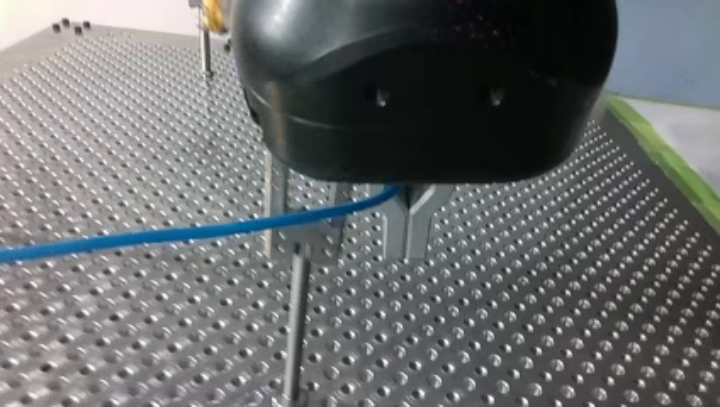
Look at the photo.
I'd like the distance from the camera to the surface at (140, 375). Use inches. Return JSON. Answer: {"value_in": 11.0}
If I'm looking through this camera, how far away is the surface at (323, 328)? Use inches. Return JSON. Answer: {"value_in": 12.8}
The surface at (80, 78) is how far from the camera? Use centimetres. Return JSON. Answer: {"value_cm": 60.4}
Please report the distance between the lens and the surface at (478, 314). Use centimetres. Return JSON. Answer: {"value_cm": 35.9}
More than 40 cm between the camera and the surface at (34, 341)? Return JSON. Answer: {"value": false}
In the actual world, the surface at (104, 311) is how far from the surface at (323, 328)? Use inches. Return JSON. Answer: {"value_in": 5.2}
